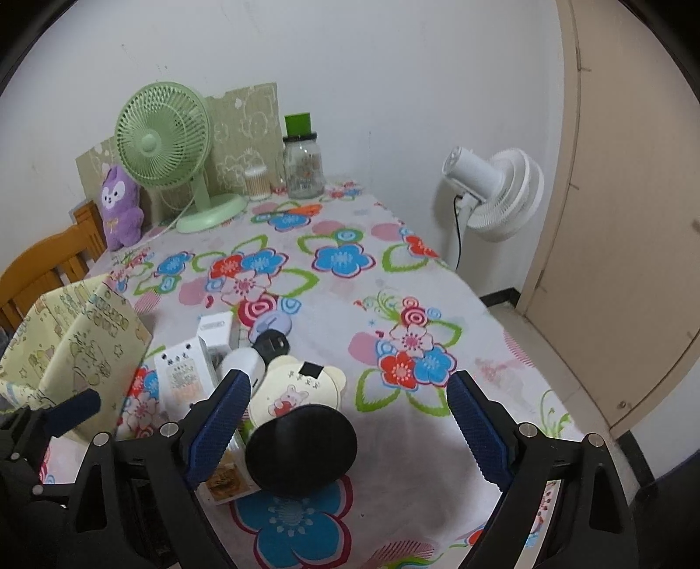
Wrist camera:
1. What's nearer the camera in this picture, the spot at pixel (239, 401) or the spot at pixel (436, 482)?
The spot at pixel (239, 401)
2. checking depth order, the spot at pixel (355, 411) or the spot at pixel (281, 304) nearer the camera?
The spot at pixel (355, 411)
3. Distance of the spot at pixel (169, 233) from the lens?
About 19.5in
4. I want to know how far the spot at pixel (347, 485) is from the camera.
About 5.8in
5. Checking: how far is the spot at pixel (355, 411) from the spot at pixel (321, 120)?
About 25.5in
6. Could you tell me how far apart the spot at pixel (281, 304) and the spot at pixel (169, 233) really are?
About 16.4in
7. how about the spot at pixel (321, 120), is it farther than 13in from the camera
Yep
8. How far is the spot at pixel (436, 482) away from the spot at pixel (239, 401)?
About 5.4in
